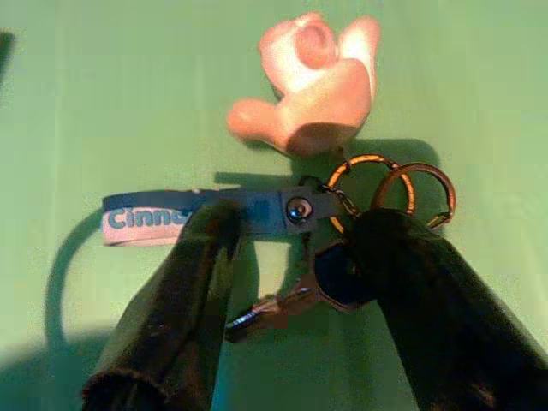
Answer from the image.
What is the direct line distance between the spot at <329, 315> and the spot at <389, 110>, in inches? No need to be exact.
3

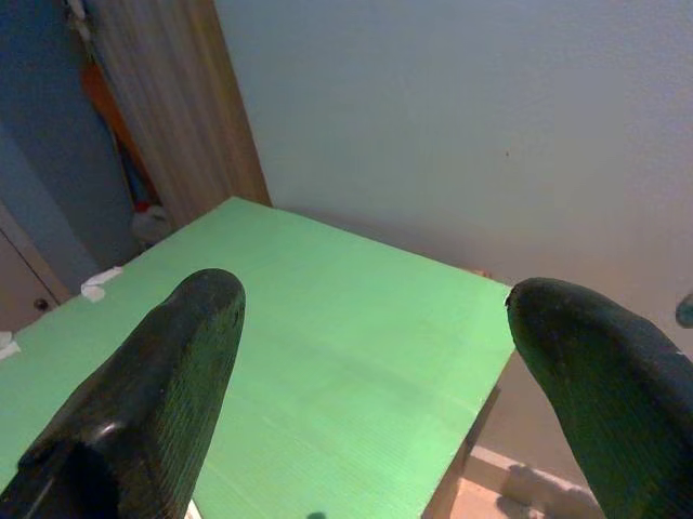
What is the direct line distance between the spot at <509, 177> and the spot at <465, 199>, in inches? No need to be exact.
2

